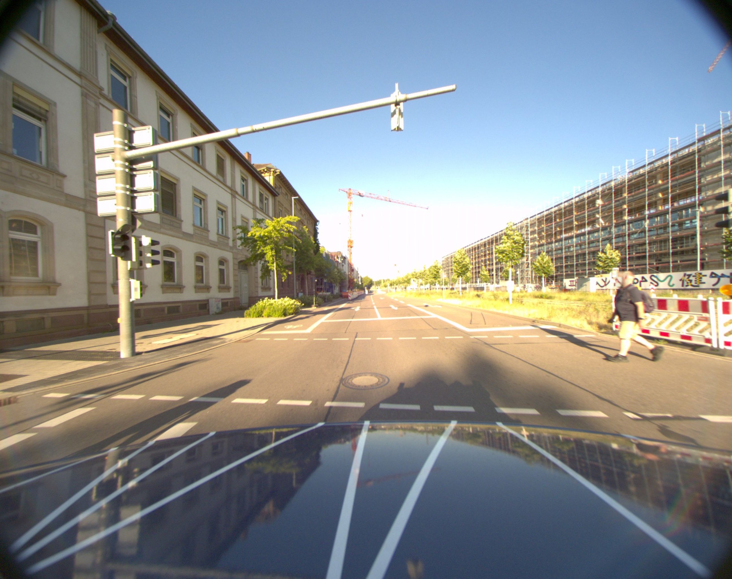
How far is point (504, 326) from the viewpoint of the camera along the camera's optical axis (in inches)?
392

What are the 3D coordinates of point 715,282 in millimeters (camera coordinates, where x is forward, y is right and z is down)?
(28001, 37922, -1031)

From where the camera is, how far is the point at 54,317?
8.30 m

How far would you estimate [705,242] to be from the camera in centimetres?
3458

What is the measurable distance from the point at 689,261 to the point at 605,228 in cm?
1664

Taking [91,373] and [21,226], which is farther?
[21,226]

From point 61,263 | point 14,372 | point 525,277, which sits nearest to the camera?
point 14,372

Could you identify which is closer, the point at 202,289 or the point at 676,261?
the point at 202,289

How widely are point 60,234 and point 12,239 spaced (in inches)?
43.1

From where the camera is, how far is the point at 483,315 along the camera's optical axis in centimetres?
1337

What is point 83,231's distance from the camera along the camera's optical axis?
9181 millimetres

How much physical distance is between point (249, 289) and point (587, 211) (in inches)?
2498

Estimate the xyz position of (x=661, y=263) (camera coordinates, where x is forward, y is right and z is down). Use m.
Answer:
(39.70, 45.48, -4.46)

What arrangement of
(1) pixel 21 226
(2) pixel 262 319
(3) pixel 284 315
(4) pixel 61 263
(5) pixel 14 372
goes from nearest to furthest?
1. (5) pixel 14 372
2. (1) pixel 21 226
3. (4) pixel 61 263
4. (2) pixel 262 319
5. (3) pixel 284 315

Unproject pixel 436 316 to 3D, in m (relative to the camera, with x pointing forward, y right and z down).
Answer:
(13.85, 3.72, 1.29)

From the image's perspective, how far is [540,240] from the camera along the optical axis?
69686mm

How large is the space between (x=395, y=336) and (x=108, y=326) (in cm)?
1119

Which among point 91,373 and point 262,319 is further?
point 262,319

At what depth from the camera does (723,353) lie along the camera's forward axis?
4.88m

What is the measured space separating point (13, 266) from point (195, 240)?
809 cm

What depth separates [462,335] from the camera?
8582mm

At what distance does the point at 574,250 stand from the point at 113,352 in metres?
73.5

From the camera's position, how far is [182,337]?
381 inches
